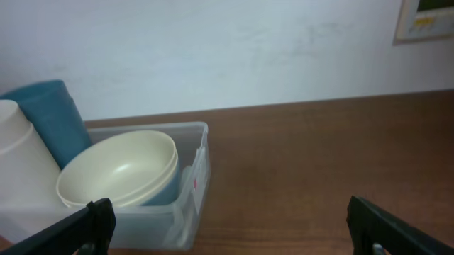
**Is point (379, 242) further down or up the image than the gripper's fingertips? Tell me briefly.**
Point (379, 242) is further down in the image.

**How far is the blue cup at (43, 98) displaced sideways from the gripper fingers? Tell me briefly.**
Maybe 26cm left.

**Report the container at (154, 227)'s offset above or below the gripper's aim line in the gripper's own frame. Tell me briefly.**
Looks like 15cm down.

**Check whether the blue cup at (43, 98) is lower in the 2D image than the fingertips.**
No.

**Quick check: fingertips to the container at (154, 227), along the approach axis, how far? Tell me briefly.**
13cm more.

